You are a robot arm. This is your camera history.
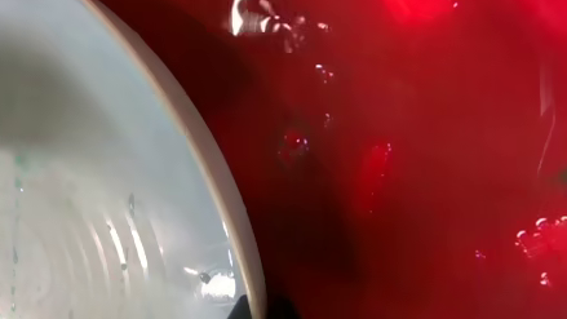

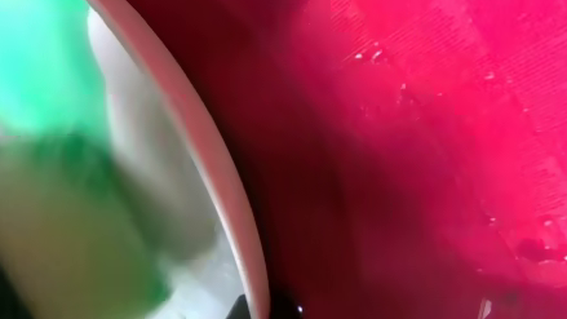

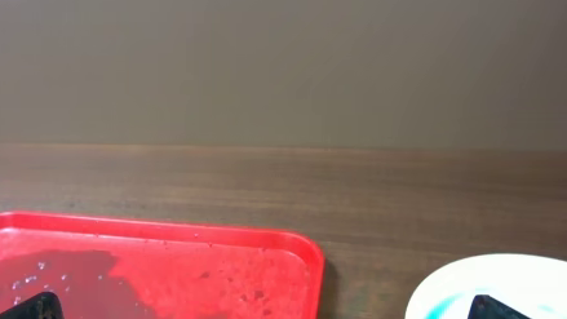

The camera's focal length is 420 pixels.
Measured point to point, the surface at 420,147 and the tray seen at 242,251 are 13in apart.
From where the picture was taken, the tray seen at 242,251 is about 16in away.
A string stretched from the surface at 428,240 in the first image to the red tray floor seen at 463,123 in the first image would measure 1in.
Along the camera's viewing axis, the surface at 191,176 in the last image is 23in out.
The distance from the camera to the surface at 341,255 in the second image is 3in.
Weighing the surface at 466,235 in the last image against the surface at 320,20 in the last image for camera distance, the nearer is the surface at 466,235 in the last image.
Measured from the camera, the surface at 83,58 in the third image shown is 25in away.
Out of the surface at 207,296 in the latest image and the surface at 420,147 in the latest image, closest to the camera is the surface at 207,296 in the latest image.
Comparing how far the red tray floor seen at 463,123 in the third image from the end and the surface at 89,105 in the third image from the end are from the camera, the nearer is the red tray floor seen at 463,123 in the third image from the end.
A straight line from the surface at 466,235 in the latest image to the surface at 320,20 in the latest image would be 13in long.
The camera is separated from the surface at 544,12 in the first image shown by 3in.
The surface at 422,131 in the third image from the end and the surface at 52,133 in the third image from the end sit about 4in from each other.
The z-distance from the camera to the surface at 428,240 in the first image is 3in.
